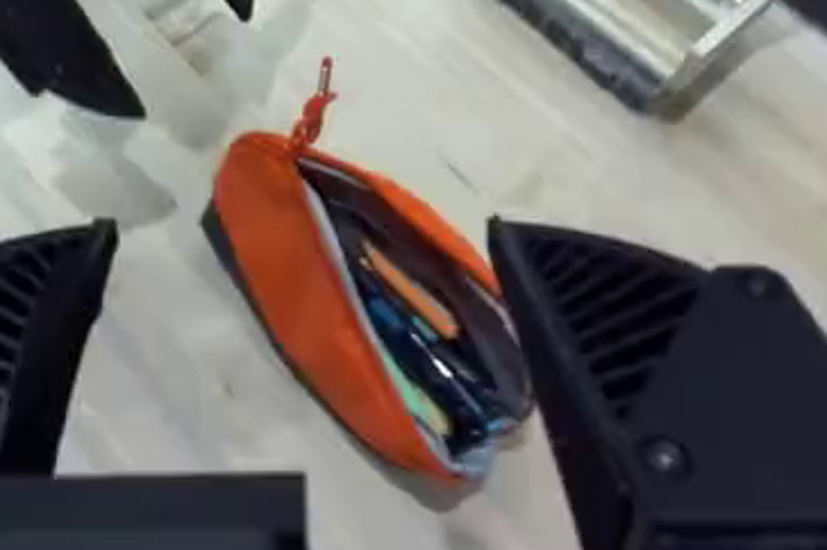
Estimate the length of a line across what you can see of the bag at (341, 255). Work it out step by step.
True size ≈ 21.9 cm
Edges: (245, 132), (494, 449)
Apparent size = √((494 - 245)² + (449 - 132)²) = 403 px
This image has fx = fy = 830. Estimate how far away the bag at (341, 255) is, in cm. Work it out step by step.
Depth = focal length × true size / apparent size = 830 × 21.9 / 403 = 45.1 cm
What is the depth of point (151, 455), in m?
0.471
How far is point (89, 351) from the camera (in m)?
0.501
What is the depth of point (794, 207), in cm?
56.3
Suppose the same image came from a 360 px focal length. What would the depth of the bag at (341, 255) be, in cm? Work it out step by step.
Depth = focal length × true size / apparent size = 360 × 21.9 / 403 = 19.6 cm
